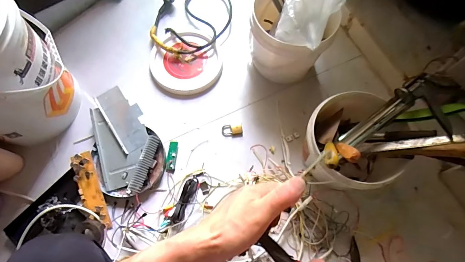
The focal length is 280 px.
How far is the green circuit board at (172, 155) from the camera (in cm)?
79.1
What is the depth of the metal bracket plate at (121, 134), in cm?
78.7
